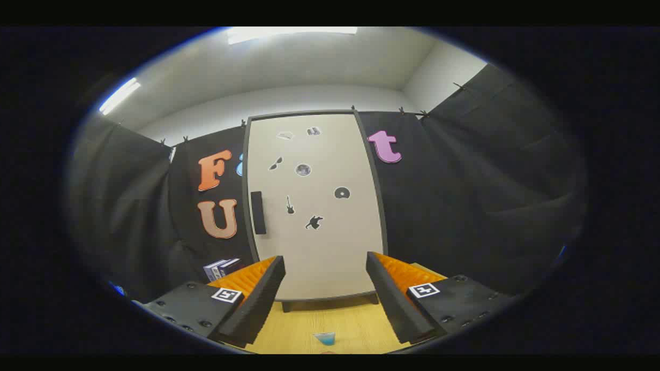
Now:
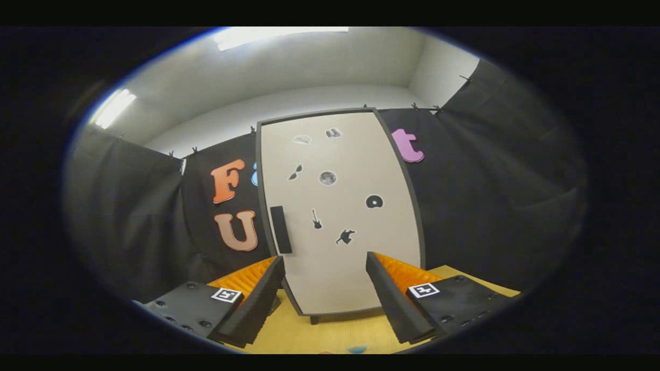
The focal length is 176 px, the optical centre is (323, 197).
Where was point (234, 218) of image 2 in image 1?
[217, 205]
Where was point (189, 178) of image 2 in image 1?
[177, 165]
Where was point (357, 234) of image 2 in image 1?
[324, 220]
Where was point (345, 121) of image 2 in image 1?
[326, 121]
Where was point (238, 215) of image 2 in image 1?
[221, 203]
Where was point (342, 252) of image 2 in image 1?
[311, 237]
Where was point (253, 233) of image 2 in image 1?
[233, 220]
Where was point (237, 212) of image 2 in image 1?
[220, 200]
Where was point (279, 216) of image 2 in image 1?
[258, 200]
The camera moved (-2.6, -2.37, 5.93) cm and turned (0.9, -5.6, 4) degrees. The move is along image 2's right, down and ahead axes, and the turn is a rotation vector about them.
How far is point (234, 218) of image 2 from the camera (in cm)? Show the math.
Same point in image 1: (217, 205)
Lens distortion: too large to triangulate
Depth by eye ≈ 96.0 cm
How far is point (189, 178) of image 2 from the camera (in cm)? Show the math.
Same point in image 1: (177, 165)
Lens distortion: too large to triangulate
Depth by eye ≈ 112.8 cm
